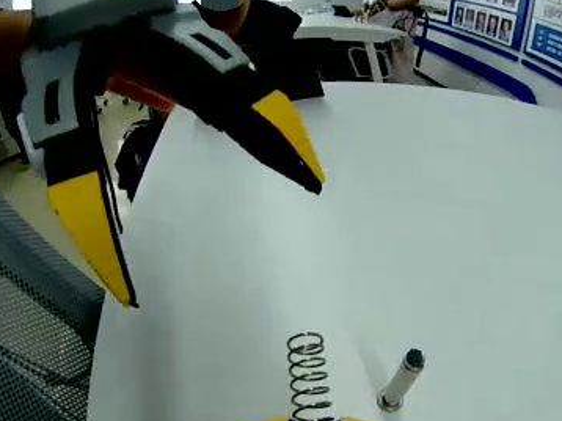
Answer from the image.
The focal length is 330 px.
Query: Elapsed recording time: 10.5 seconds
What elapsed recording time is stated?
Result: 10.5 seconds
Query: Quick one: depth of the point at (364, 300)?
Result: 23.9 centimeters
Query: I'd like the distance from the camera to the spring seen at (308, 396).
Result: 18.1 centimeters
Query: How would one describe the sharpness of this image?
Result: Somewhat soft and blurry
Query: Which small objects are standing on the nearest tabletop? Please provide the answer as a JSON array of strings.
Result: ["metal coil spring", "metallic cylindrical object with a black tip"]
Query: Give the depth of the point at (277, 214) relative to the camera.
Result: 32.5 centimeters
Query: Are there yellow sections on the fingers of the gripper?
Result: Yes, the gripper fingers have yellow sections.
